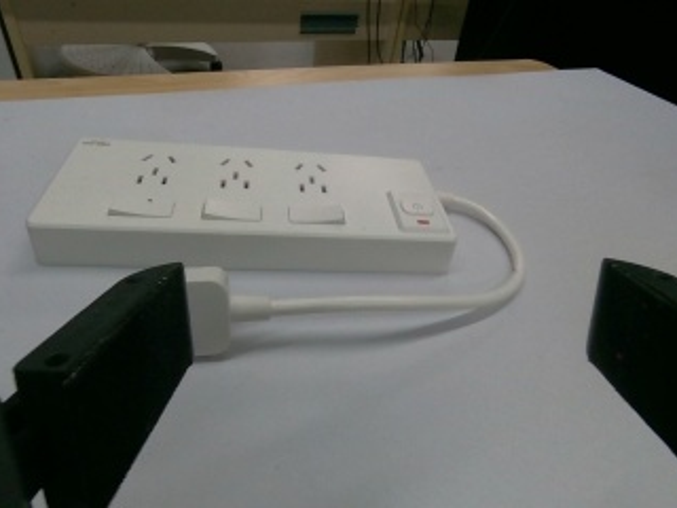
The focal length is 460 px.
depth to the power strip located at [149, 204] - 0.230 m
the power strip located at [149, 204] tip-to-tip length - 0.209 m
